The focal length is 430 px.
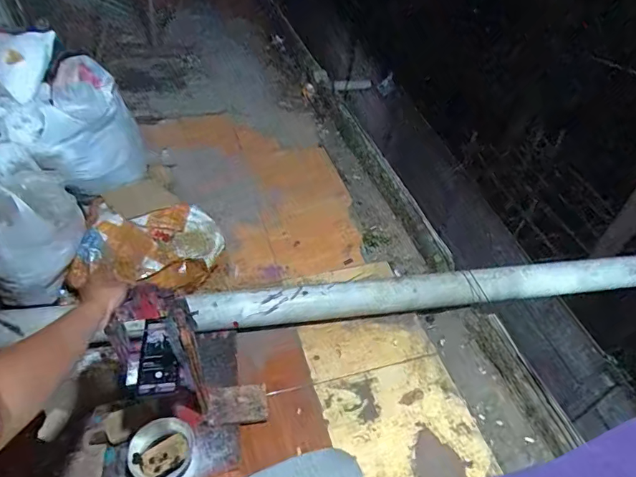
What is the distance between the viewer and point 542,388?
1.224 m

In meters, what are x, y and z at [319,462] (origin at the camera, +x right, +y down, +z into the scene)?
(0.002, 0.304, 0.587)

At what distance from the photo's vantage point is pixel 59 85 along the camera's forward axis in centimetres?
122.7

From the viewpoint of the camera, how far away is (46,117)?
46.80 inches

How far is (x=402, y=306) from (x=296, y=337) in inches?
14.10

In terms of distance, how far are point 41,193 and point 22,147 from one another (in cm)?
23.3

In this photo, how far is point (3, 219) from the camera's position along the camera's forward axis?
109.6 cm

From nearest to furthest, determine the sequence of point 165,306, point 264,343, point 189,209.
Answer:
point 165,306, point 264,343, point 189,209

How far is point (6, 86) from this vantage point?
1246 millimetres

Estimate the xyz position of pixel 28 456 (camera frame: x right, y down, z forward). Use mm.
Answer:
(-682, 514, 1019)

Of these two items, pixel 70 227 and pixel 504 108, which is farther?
pixel 504 108

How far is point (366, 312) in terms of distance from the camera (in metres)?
1.391

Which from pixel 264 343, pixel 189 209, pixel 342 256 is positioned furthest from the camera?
pixel 342 256

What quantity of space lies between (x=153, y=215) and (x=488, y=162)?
4.250 ft

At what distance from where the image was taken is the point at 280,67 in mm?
2380

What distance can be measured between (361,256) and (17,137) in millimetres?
1163

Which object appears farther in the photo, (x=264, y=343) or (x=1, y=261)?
(x=264, y=343)

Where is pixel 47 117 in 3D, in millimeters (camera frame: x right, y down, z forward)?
(-745, -335, 1192)

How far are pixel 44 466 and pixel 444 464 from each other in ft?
3.181

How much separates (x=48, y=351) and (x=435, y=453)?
3.107 ft

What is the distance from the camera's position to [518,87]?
1.600m

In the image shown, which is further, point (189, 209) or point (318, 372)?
point (189, 209)

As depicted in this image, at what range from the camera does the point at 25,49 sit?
131.1 centimetres
